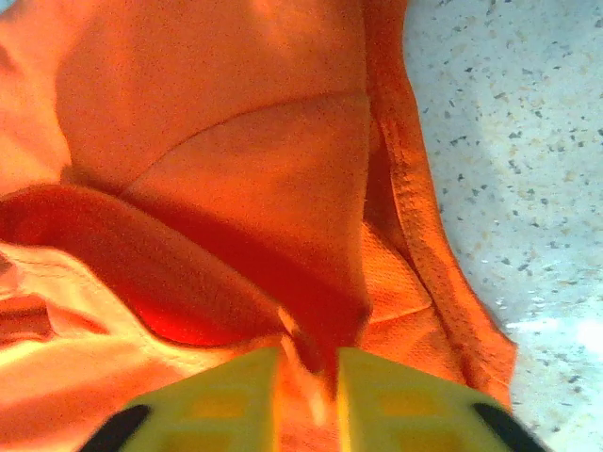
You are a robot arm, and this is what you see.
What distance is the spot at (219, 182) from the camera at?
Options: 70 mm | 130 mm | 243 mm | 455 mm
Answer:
130 mm
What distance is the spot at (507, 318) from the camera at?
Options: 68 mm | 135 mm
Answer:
135 mm
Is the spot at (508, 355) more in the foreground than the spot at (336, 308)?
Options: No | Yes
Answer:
No
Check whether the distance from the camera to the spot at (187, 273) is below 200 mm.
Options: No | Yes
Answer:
Yes
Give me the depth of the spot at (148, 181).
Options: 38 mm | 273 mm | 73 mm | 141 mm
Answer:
141 mm
